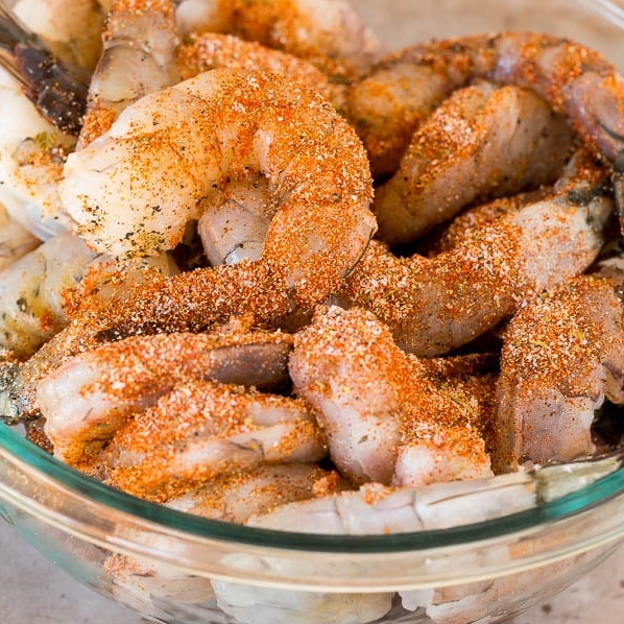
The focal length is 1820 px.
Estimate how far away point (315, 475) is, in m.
0.36
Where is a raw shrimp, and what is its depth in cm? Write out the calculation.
Position in the image: (216, 151)
Opposite edges: (70, 156), (372, 190)
Size in pixels = sqrt((372 - 70)^2 + (190 - 156)^2) = 304 px
True size: about 6.5 cm
Distance from the camera = focal length * true size / size in pixels = 1820 * 6.5 / 304 = 38.9 cm
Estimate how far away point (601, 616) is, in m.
0.42
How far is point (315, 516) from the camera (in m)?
0.34
